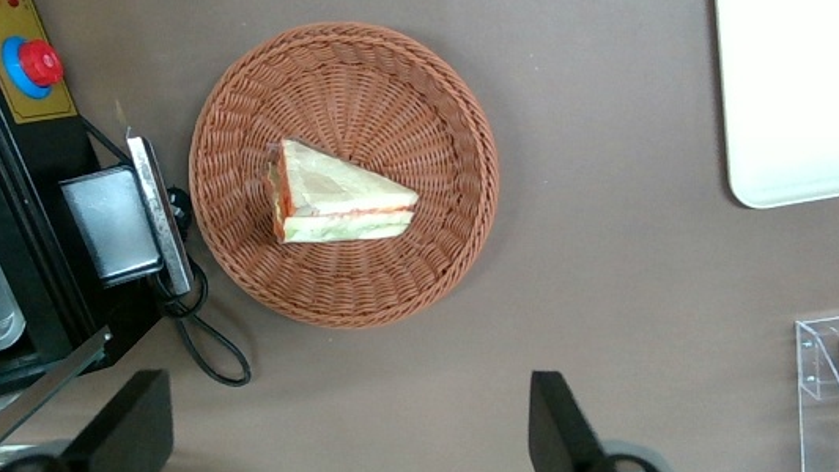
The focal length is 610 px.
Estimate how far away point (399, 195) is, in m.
0.581
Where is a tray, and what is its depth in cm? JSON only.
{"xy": [814, 66], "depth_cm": 58.8}
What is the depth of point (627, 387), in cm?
66.4
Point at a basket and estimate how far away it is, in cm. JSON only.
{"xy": [413, 99], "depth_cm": 59.3}
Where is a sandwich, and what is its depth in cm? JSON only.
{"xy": [340, 199], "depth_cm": 53.3}
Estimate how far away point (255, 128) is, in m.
0.607
